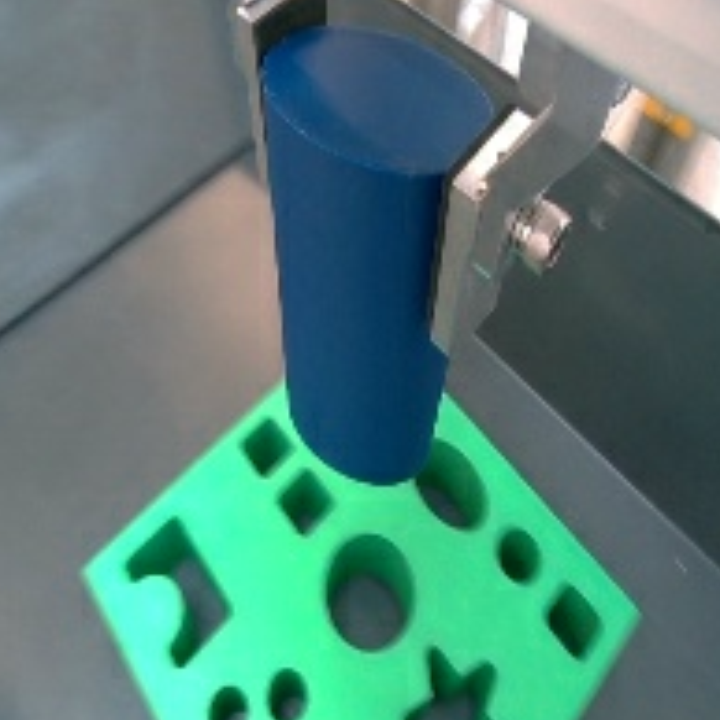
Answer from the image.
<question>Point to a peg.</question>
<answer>(369, 287)</answer>
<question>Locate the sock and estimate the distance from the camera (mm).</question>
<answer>Sock not found.</answer>
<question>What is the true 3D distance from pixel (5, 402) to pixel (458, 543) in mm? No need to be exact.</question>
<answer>352 millimeters.</answer>
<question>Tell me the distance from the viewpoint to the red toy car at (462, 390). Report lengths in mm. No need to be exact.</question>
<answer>Not in view.</answer>
